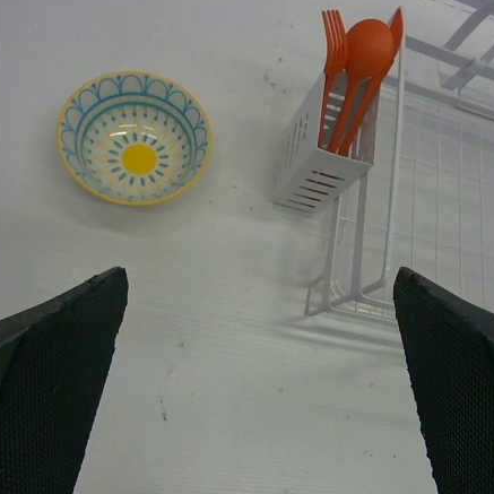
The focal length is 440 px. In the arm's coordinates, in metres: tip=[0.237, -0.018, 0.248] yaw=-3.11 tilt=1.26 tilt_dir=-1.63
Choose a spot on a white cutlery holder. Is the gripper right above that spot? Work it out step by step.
White cutlery holder: pixel (313, 174)
Spot straight below the gripper: (186, 365)
Offset right in the image ≈ 0.082 m
Offset up in the image ≈ 0.143 m
Image right, in the arm's axes = (cos(yaw), sin(yaw)) = (cos(-3.11), sin(-3.11)) = (-1.000, -0.032)
Image up, in the arm's axes = (-sin(yaw), cos(yaw)) = (0.032, -1.000)
Move = offset right × image right + offset up × image up = 0.082 × (-1.000, -0.032) + 0.143 × (0.032, -1.000) = (-0.077, -0.146) m
Target = tip + move = (0.237, -0.018) + (-0.077, -0.146) = (0.160, -0.164) m
Length of the move = √((-0.077)² + (-0.146)²) = 0.165 m
Lined up (within 0.02 m)? 0.165 ≥ 0.02, so no
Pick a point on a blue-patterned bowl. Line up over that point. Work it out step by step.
Blue-patterned bowl: pixel (132, 131)
Spot straight below the gripper: (186, 365)
Offset right in the image ≈ -0.067 m
Offset up in the image ≈ 0.198 m
Image right, in the arm's axes = (cos(yaw), sin(yaw)) = (cos(-3.11), sin(-3.11)) = (-1.000, -0.032)
Image up, in the arm's axes = (-sin(yaw), cos(yaw)) = (0.032, -1.000)
Move = offset right × image right + offset up × image up = -0.067 × (-1.000, -0.032) + 0.198 × (0.032, -1.000) = (0.073, -0.196) m
Target = tip + move = (0.237, -0.018) + (0.073, -0.196) = (0.310, -0.214) m
Length of the move = √(0.073² + (-0.196)²) = 0.209 m
Lined up before the move (within 0.02 m)? 0.209 ≥ 0.02, so no
